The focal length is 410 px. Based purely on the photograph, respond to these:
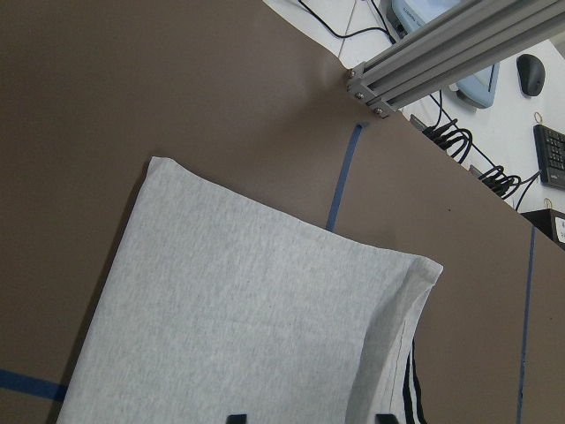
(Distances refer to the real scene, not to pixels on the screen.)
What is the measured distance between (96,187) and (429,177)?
1.353 feet

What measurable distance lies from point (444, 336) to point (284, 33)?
0.407 meters

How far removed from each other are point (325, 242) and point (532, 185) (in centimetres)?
73.0

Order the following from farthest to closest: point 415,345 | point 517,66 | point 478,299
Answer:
1. point 517,66
2. point 478,299
3. point 415,345

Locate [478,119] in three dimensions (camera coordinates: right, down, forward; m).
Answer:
(0.403, -0.195, 0.843)

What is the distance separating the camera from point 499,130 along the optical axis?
88.4cm

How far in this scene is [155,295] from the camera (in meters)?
0.320

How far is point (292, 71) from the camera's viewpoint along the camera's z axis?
1.451ft

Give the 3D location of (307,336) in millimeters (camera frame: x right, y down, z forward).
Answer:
(24, 117, 395)

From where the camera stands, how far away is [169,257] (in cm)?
33.1

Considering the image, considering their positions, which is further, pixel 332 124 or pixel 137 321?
pixel 332 124

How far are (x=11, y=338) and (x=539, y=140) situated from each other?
1091mm

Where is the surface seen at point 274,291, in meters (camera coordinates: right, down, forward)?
(-0.008, 0.072, 0.381)

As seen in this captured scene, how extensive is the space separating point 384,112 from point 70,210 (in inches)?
14.10

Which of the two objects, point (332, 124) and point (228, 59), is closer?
point (228, 59)

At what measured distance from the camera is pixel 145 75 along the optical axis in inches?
13.74

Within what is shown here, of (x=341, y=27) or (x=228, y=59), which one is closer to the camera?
(x=228, y=59)

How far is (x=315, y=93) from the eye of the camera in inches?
17.96

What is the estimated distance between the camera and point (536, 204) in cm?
91.9

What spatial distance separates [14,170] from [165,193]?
10.5cm

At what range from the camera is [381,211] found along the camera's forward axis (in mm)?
485

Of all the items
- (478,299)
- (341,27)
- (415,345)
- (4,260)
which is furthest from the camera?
(341,27)

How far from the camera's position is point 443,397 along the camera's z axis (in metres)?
0.492
